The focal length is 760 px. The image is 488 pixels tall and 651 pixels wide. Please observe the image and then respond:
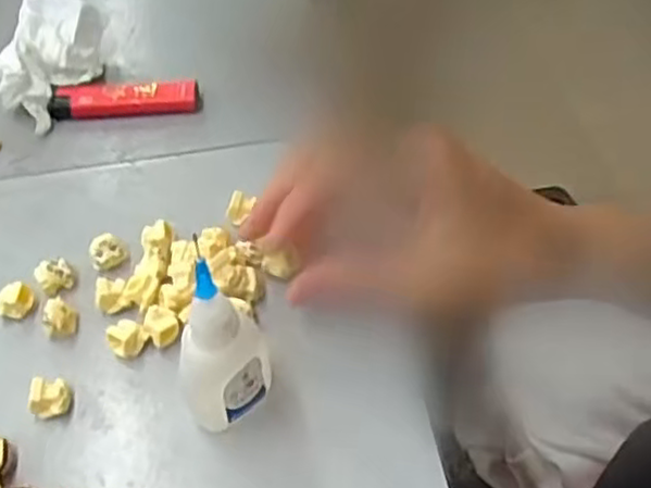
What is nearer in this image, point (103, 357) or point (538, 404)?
point (103, 357)

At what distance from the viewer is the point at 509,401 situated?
79.9 centimetres

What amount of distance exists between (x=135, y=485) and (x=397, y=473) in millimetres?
98

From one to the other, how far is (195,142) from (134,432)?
162 mm

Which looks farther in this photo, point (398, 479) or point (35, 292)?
point (35, 292)

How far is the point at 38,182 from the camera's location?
0.383 meters

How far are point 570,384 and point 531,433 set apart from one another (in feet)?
0.205

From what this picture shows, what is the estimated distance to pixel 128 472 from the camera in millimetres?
288

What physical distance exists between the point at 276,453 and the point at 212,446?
0.99 inches

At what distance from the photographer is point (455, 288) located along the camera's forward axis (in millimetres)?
314

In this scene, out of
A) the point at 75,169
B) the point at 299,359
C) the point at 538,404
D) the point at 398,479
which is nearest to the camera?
the point at 398,479

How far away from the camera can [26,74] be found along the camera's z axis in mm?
412

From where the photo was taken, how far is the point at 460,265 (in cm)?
30.7

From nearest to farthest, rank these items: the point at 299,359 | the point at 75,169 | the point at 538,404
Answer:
the point at 299,359, the point at 75,169, the point at 538,404

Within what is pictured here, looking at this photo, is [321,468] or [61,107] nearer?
[321,468]

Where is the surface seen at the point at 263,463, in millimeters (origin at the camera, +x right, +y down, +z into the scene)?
(-24, 83, 289)

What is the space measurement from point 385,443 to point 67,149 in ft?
0.751

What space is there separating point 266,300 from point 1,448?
12.1 cm

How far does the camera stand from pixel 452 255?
30.5cm

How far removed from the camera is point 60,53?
41.2 cm

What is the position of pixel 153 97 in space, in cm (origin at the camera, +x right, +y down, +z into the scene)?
(-9.3, -7.9, 40.7)

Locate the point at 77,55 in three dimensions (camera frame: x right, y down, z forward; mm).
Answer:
(-138, -105, 418)

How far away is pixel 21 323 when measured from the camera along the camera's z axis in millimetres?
328
